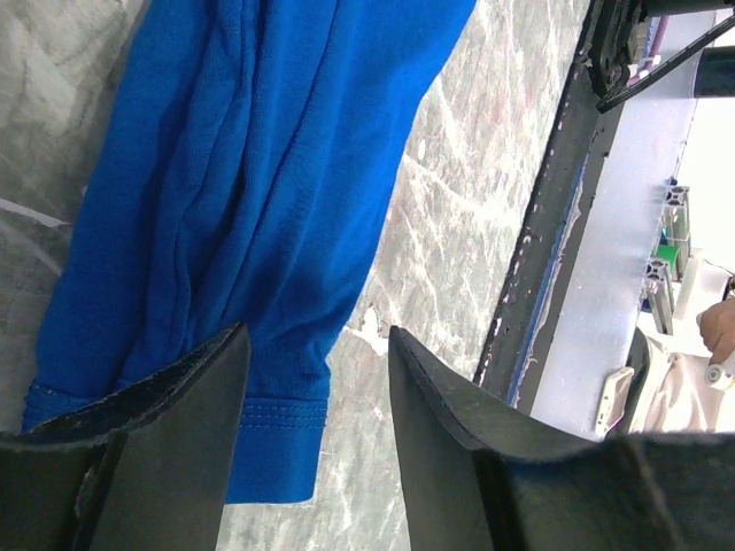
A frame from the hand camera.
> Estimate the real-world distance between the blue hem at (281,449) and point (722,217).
That's roughly 110.1 centimetres.
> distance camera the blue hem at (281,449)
15.2 centimetres or so.
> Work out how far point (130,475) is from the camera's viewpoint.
About 6.2 centimetres from the camera.
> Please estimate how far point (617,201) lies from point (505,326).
~25.8 centimetres
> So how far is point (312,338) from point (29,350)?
About 7.9 centimetres, straight-line.
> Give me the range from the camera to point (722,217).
98.2 centimetres, roughly.
